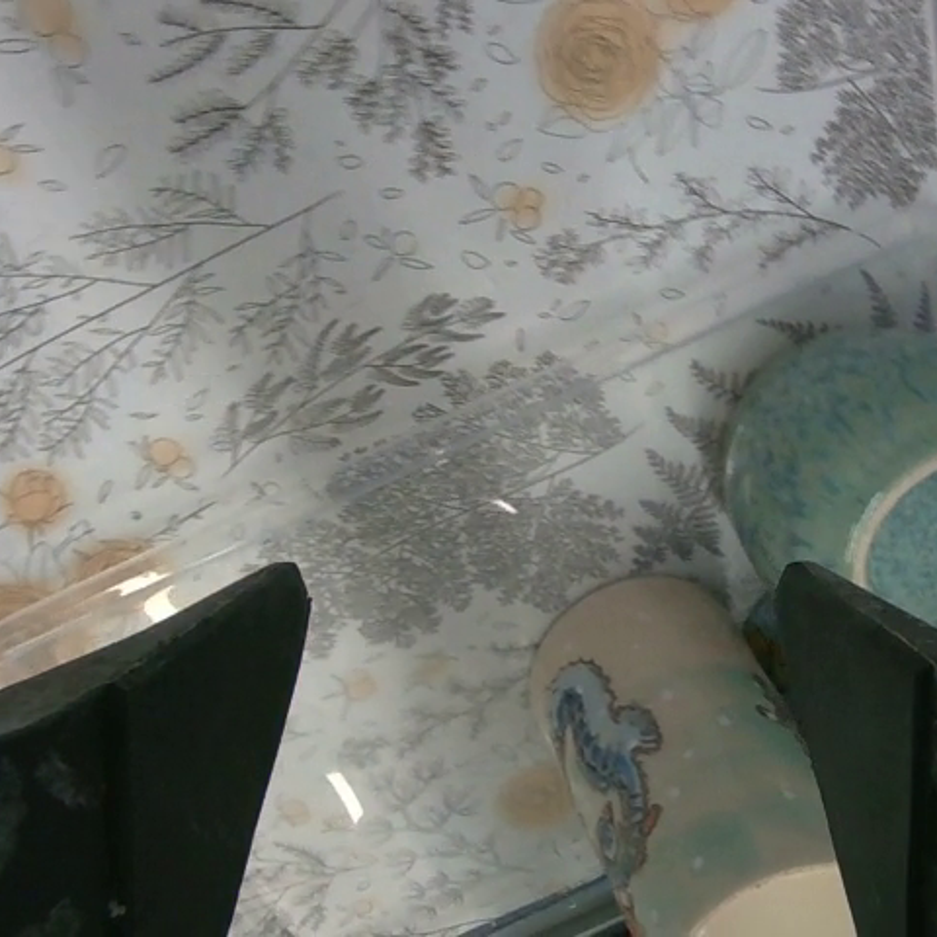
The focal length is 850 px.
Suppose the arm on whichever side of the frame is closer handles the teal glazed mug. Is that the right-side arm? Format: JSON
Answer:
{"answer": "yes"}
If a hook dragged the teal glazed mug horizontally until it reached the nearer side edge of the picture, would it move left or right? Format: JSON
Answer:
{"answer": "right"}
